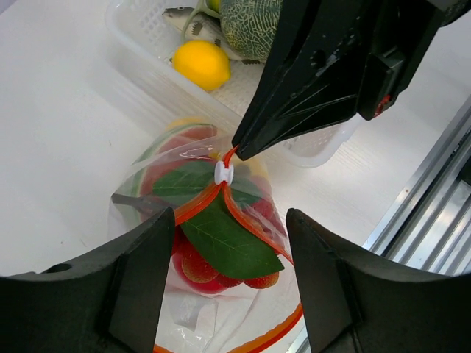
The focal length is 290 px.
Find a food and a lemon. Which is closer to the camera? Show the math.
Food: pixel (263, 282), depth ≈ 22.1 cm
Lemon: pixel (200, 60), depth ≈ 39.8 cm
Comparison: 22.1 < 39.8
Closer: food
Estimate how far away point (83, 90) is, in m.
0.462
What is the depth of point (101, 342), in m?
0.073
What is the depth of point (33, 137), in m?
0.445
